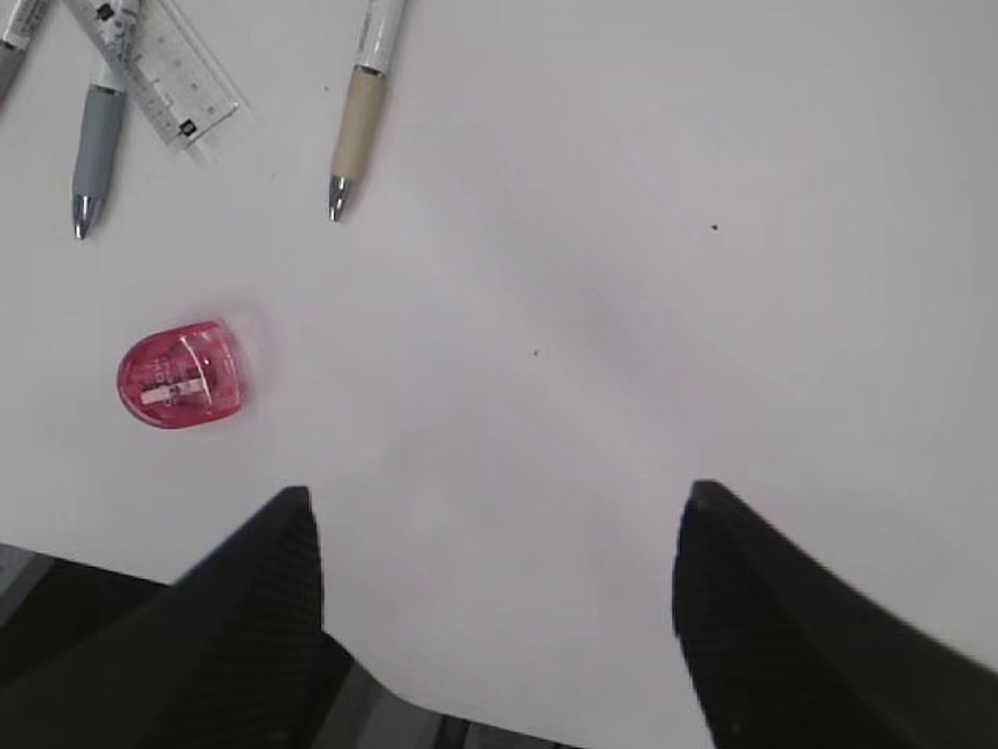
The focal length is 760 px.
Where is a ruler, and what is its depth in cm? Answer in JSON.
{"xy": [172, 77], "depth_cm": 28.4}
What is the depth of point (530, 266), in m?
0.286
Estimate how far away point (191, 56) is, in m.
0.283
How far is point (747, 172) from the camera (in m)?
0.279
